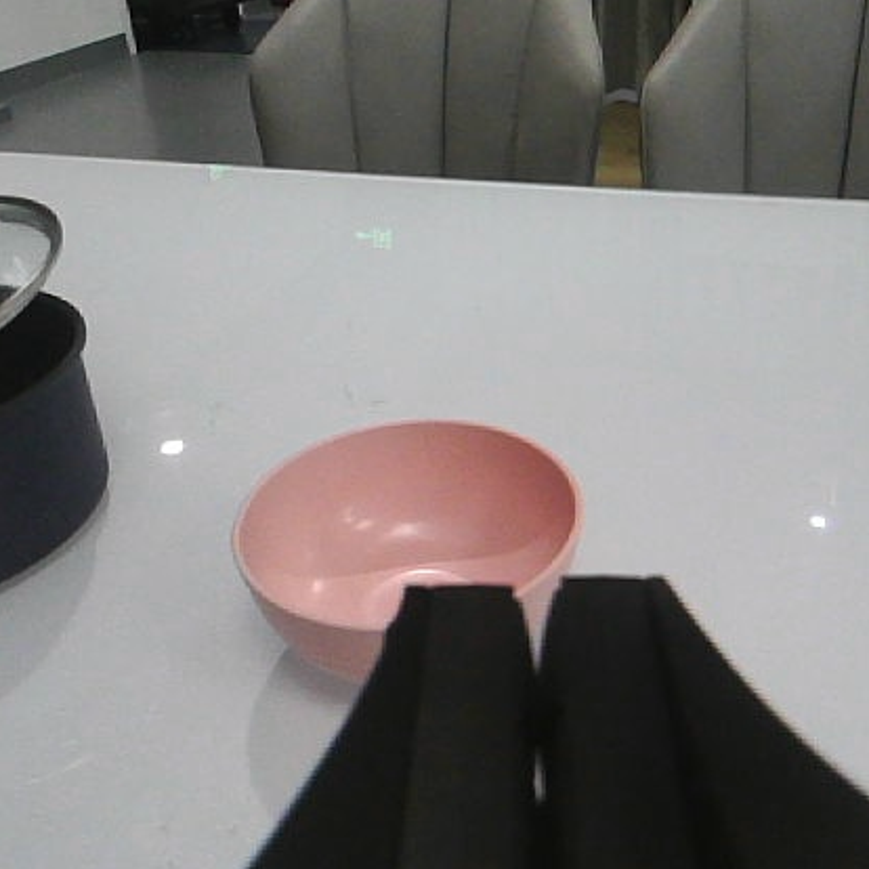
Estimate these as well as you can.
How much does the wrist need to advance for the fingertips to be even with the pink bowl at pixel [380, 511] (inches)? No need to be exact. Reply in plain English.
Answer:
The remaining forward travel before the fingers are even with the pink bowl at pixel [380, 511] is 12 in.
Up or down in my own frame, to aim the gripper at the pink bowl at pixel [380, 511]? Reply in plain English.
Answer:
For pointing at the pink bowl at pixel [380, 511], the required vertical shift in the gripper frame is down.
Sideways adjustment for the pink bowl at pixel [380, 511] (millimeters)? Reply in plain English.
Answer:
Relative to the jaws, the side-to-side position of the pink bowl at pixel [380, 511] is 62 mm to the left.
